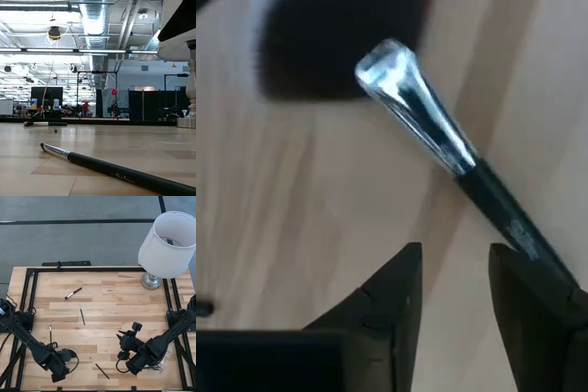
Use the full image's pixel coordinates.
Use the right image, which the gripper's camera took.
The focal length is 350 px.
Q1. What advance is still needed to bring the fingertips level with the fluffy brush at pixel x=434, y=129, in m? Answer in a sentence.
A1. Measured along the approach axis, the fingertips are short of the fluffy brush at pixel x=434, y=129 by 0.021 m.

